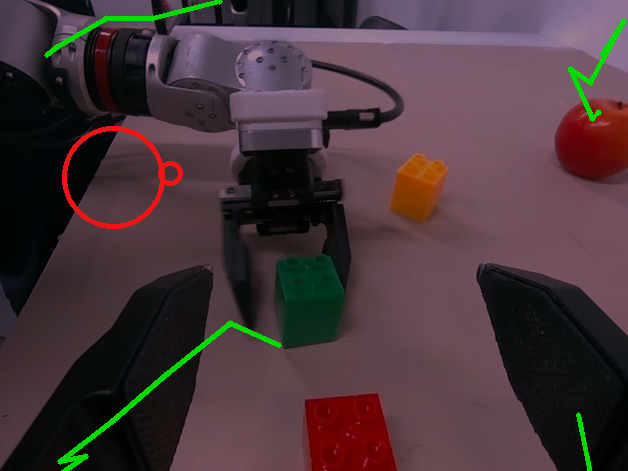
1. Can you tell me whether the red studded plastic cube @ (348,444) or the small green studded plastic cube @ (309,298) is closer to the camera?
The red studded plastic cube
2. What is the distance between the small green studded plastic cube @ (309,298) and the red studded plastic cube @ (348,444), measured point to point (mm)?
72 mm
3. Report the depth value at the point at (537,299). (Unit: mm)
78 mm
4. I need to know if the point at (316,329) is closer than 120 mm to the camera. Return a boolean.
False
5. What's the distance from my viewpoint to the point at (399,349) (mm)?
230 mm
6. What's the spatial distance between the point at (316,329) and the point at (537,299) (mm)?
154 mm
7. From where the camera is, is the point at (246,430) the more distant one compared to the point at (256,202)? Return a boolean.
False
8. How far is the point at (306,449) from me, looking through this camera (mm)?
167 mm
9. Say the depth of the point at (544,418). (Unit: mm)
75 mm
